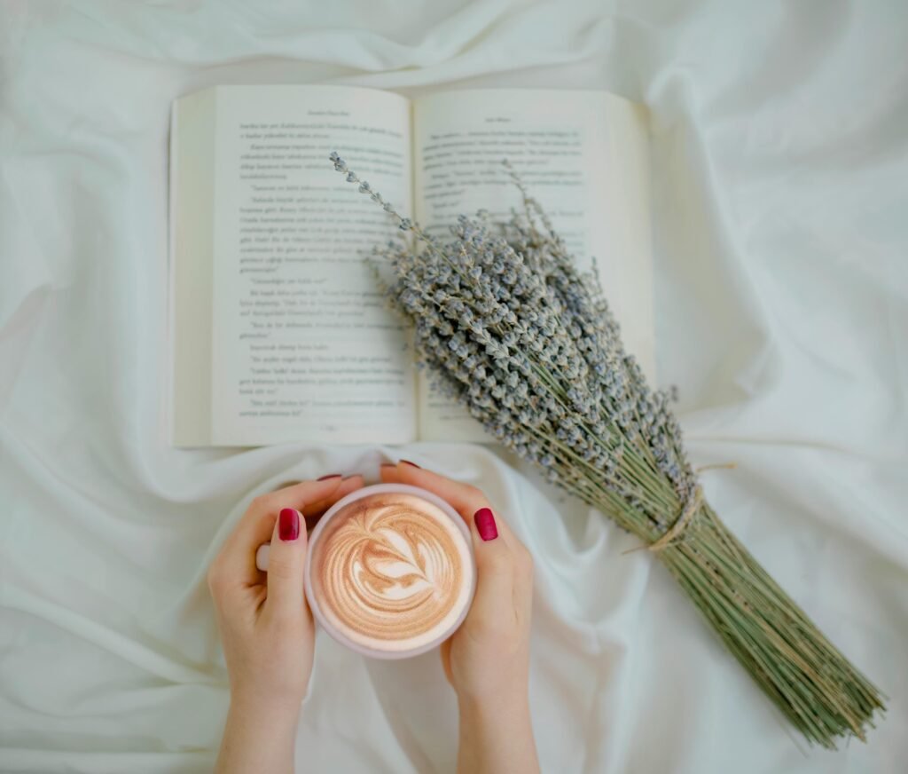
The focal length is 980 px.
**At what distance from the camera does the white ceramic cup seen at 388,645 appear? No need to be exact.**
499 mm

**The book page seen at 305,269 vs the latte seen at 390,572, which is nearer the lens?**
the latte

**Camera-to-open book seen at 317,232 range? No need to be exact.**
600 mm

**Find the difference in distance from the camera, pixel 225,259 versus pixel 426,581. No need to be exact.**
97 mm

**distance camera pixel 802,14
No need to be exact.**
624 mm

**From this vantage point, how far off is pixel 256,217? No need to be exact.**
603 mm

